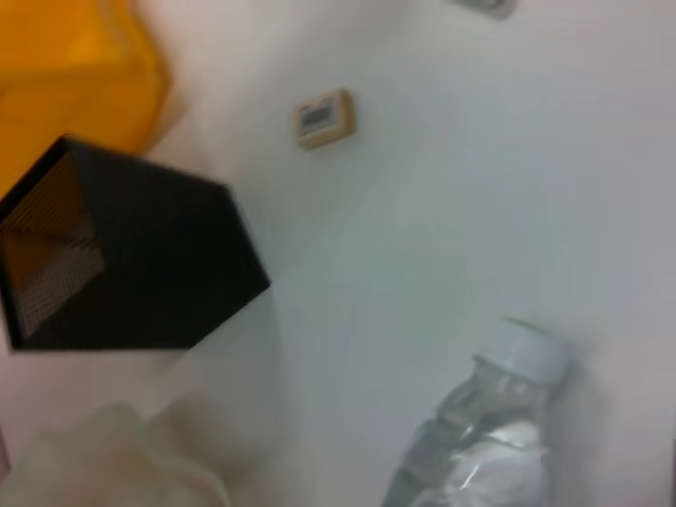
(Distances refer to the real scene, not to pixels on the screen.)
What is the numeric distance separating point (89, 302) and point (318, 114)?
146 mm

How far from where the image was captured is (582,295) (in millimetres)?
266

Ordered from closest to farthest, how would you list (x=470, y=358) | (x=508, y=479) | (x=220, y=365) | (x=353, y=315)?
(x=508, y=479)
(x=470, y=358)
(x=353, y=315)
(x=220, y=365)

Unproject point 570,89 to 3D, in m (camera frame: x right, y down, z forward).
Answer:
(0.103, -0.072, 0.279)

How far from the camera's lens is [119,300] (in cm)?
29.1

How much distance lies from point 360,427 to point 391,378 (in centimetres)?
2.9

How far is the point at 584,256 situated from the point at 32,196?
0.255 m

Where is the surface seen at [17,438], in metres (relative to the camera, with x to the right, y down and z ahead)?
(-0.222, 0.130, 0.460)

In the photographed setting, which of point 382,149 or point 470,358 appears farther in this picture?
point 382,149

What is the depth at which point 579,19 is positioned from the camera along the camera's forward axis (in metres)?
0.281

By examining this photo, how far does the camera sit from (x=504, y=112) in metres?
0.294

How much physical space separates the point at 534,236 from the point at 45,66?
0.840 feet

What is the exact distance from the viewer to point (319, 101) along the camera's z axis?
1.103ft

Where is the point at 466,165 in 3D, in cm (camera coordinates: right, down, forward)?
(6.3, -4.3, 30.1)

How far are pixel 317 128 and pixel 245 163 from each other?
0.198 ft

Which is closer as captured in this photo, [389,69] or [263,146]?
[389,69]

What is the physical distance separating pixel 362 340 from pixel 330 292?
0.032 meters

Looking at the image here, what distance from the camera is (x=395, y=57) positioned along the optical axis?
1.080ft

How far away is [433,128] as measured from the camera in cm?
31.2

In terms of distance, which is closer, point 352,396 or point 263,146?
point 352,396

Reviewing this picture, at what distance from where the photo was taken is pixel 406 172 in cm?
31.8

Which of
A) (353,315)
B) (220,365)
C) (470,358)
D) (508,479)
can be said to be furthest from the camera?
(220,365)

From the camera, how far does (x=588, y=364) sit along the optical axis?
26.2 cm
